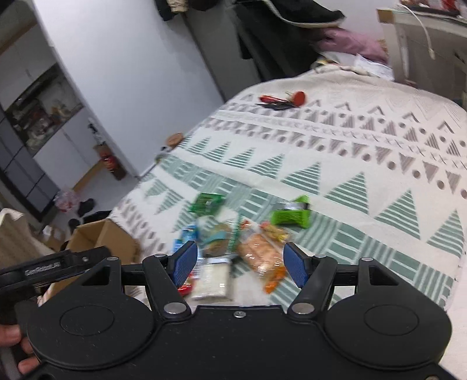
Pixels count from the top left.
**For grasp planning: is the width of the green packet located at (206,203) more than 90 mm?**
No.

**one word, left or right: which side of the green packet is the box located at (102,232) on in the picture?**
Left.

